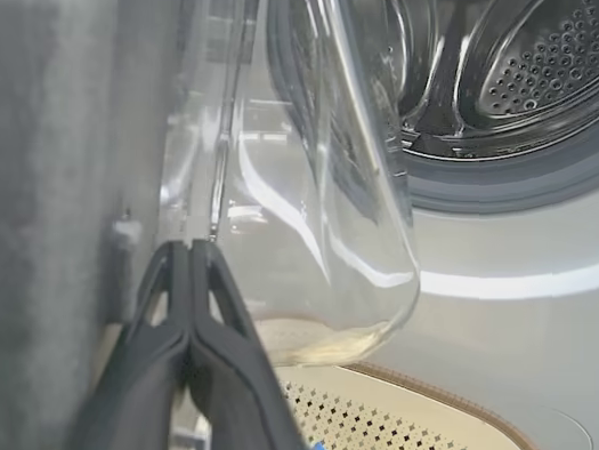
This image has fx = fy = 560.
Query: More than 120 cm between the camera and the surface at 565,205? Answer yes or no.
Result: no
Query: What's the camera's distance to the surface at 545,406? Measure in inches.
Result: 23.5 in
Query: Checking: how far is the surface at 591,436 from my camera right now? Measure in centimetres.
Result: 60.4 cm
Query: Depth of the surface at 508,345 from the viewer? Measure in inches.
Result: 22.4 in
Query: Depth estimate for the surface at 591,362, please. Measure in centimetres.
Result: 55.7 cm
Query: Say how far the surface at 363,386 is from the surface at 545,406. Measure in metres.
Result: 0.169 m
